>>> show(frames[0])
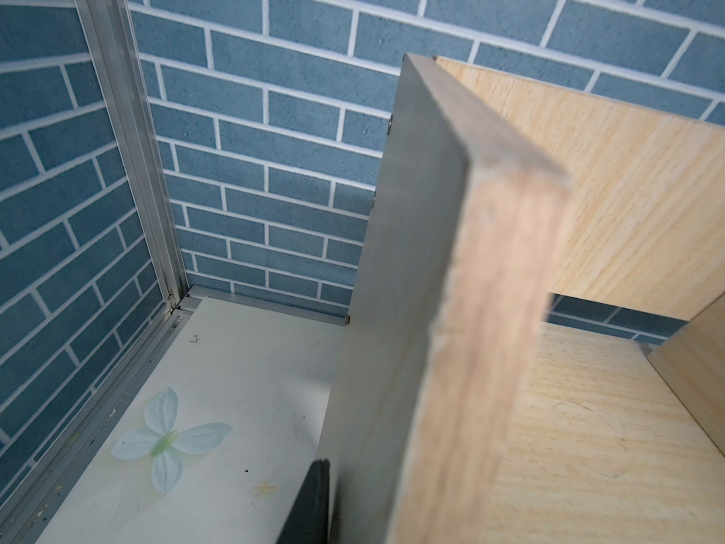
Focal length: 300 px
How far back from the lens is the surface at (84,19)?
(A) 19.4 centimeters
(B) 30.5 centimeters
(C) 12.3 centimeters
(B) 30.5 centimeters
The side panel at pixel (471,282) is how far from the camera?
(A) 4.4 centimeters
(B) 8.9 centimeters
(A) 4.4 centimeters
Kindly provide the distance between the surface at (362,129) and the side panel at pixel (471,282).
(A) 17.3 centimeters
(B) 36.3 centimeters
(B) 36.3 centimeters
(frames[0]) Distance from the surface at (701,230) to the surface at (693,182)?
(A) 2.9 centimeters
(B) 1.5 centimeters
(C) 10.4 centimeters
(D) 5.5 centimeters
(A) 2.9 centimeters
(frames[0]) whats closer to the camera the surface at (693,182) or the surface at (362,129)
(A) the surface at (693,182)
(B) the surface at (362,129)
(A) the surface at (693,182)
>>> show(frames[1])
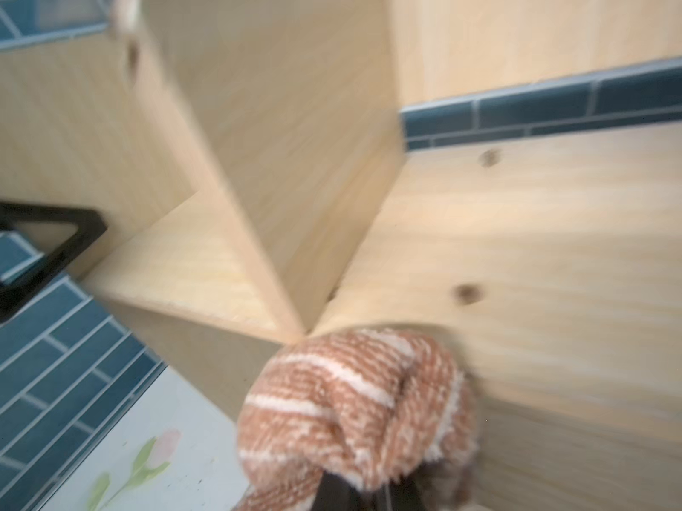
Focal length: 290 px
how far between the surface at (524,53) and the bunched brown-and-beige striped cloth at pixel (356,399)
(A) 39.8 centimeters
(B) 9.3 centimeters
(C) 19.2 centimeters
(C) 19.2 centimeters
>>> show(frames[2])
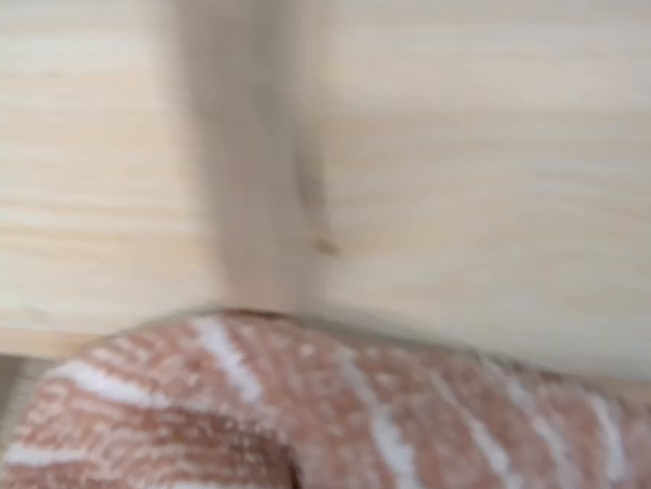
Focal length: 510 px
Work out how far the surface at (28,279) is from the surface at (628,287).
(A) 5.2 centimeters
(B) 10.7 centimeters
(B) 10.7 centimeters
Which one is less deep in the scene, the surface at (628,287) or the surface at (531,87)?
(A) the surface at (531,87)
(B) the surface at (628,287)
(B) the surface at (628,287)
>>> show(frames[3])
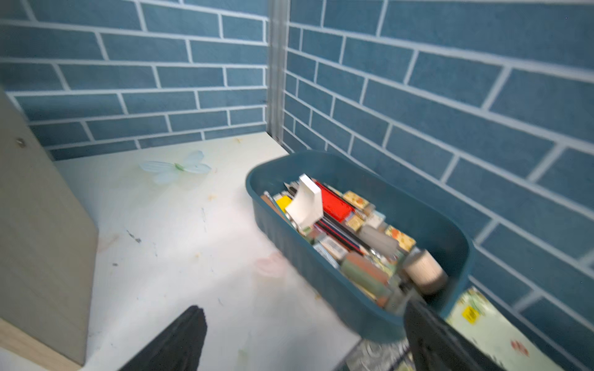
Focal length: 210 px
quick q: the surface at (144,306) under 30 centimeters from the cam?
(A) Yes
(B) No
(A) Yes
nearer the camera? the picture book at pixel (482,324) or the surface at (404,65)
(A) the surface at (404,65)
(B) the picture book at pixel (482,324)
(B) the picture book at pixel (482,324)
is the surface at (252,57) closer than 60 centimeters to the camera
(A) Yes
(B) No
(A) Yes
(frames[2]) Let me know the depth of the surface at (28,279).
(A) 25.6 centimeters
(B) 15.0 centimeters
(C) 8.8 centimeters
(C) 8.8 centimeters
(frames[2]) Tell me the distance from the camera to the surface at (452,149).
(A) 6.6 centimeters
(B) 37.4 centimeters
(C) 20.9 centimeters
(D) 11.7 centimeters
(D) 11.7 centimeters
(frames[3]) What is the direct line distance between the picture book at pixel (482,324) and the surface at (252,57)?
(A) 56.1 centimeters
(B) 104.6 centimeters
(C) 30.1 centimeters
(A) 56.1 centimeters
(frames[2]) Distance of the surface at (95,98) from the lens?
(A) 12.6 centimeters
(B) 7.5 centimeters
(A) 12.6 centimeters
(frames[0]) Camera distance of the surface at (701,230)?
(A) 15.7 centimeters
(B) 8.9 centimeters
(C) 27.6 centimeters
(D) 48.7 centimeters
(A) 15.7 centimeters
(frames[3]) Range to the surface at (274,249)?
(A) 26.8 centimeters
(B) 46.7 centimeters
(A) 26.8 centimeters
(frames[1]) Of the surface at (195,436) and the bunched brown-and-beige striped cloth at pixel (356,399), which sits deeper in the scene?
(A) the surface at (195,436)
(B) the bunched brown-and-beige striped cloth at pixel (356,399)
(A) the surface at (195,436)
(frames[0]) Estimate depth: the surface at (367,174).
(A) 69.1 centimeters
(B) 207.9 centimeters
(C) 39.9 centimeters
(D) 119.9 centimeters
(C) 39.9 centimeters
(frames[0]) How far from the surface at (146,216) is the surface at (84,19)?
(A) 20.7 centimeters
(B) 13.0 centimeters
(A) 20.7 centimeters
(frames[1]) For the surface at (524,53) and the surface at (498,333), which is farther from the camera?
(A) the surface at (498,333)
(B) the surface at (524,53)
(B) the surface at (524,53)
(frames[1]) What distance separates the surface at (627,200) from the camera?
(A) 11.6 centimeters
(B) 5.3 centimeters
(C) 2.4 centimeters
(A) 11.6 centimeters
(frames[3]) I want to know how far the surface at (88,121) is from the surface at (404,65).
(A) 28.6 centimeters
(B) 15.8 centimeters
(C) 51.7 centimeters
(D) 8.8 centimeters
(C) 51.7 centimeters
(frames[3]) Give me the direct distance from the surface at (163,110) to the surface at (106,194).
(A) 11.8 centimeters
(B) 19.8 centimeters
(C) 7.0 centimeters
(B) 19.8 centimeters
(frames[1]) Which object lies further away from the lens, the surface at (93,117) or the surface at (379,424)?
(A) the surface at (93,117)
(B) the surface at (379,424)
(A) the surface at (93,117)
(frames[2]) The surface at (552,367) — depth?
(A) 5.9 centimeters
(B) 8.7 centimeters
(B) 8.7 centimeters
